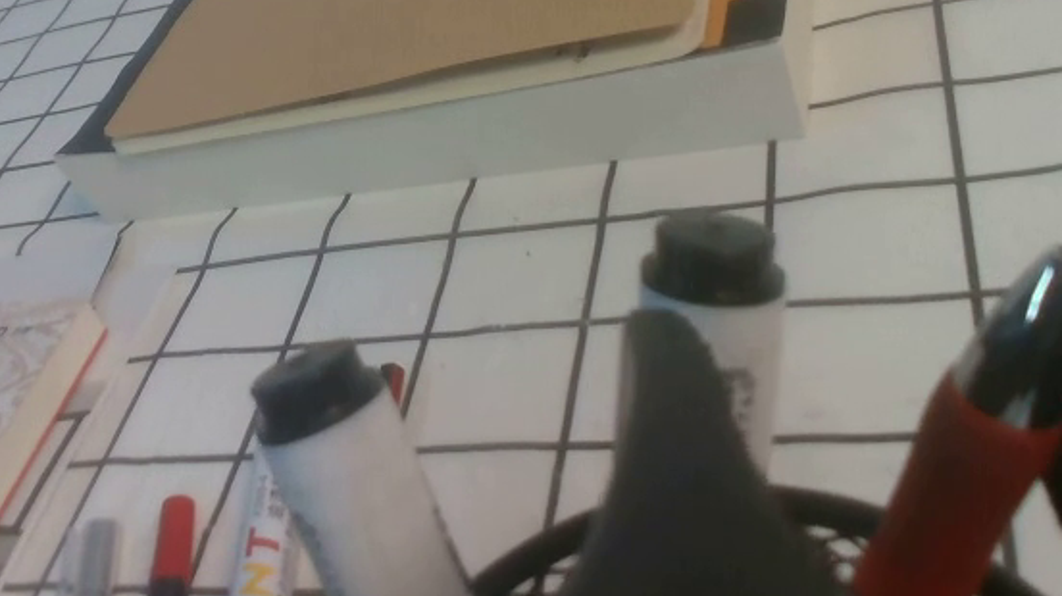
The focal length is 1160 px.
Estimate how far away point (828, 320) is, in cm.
28.4
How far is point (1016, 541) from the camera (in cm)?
22.7
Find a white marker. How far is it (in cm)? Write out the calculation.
Location: (341, 466)
Endpoints: (297, 521), (420, 471)
Size in the image = sqrt((420 - 297)^2 + (521 - 471)^2) = 133 px
Physical size ≈ 1.4 cm
Distance from the camera = focal length * physical size / size in the image = 1160 * 1.4 / 133 = 12.2 cm
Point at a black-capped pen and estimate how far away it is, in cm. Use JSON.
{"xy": [714, 281], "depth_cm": 12.3}
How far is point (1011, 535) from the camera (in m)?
0.228
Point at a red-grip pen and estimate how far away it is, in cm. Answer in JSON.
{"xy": [966, 466], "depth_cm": 11.1}
